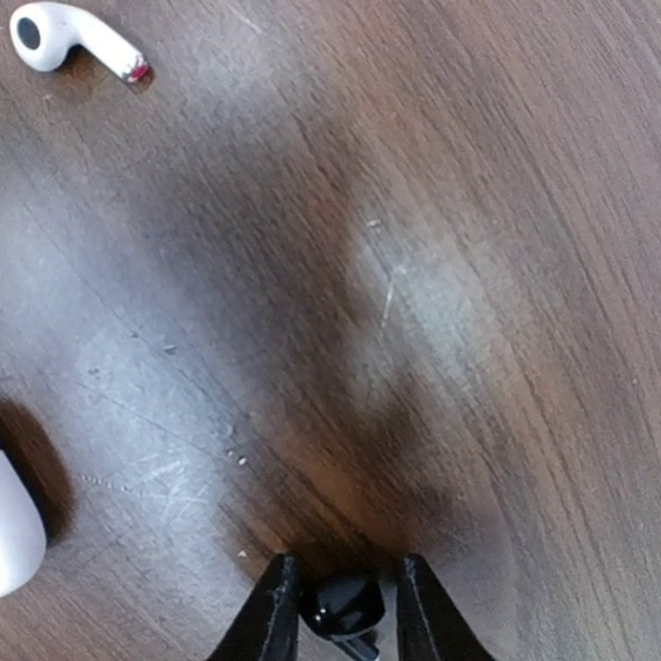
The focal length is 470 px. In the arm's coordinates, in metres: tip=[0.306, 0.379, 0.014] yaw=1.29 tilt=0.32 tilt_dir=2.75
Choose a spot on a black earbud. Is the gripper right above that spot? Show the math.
Black earbud: pixel (342, 606)
Going straight down, the gripper lands at: (348, 577)
Offset right in the picture ≈ -0.001 m
Offset up in the picture ≈ -0.003 m
Picture right, in the arm's axes = (cos(yaw), sin(yaw)) = (cos(1.29), sin(1.29)) = (0.277, 0.961)
Picture up, in the arm's axes = (-sin(yaw), cos(yaw)) = (-0.961, 0.277)
Move = offset right × picture right + offset up × picture up = -0.001 × (0.277, 0.961) + (-0.003) × (-0.961, 0.277) = (0.003, -0.002) m
Target = tip + move = (0.306, 0.379) + (0.003, -0.002) = (0.309, 0.377) m
Distance to move = √(0.003² + (-0.002)²) = 0.004 m
Lined up (within 0.02 m)? 0.004 < 0.02, so yes
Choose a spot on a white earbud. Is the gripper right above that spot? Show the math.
White earbud: pixel (46, 28)
Going straight down, the gripper lands at: (348, 577)
Offset right in the picture ≈ -0.055 m
Offset up in the picture ≈ 0.114 m
Picture right, in the arm's axes = (cos(yaw), sin(yaw)) = (cos(1.29), sin(1.29)) = (0.277, 0.961)
Picture up, in the arm's axes = (-sin(yaw), cos(yaw)) = (-0.961, 0.277)
Move = offset right × picture right + offset up × picture up = -0.055 × (0.277, 0.961) + 0.114 × (-0.961, 0.277) = (-0.125, -0.021) m
Target = tip + move = (0.306, 0.379) + (-0.125, -0.021) = (0.181, 0.358) m
Distance to move = √((-0.125)² + (-0.021)²) = 0.127 m
Lined up (within 0.02 m)? 0.127 ≥ 0.02, so no
